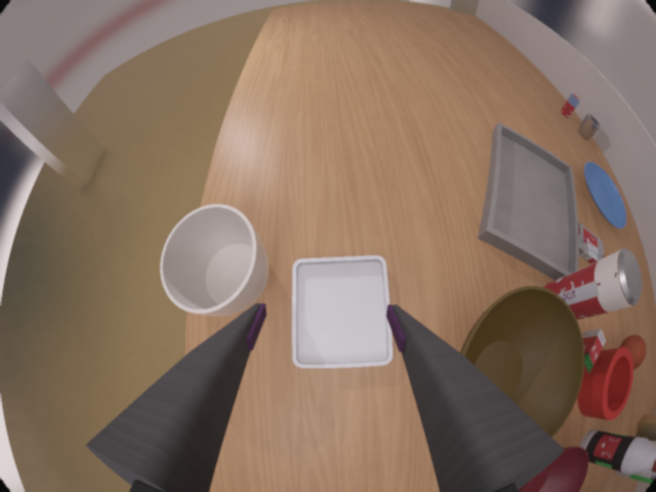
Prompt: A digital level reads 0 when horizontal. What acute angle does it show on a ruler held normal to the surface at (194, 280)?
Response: 15 degrees

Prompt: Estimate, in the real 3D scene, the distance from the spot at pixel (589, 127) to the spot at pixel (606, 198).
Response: 7 inches

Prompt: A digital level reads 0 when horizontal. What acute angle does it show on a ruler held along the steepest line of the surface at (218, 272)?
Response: 0 degrees

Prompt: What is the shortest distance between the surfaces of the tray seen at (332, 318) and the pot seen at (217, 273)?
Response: 1 inch

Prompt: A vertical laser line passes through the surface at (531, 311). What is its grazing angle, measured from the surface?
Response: 37 degrees

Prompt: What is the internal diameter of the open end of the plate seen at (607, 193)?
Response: 6 inches

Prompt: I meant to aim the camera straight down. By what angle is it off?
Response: 21 degrees

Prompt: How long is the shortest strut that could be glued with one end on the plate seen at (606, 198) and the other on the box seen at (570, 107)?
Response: 6 inches

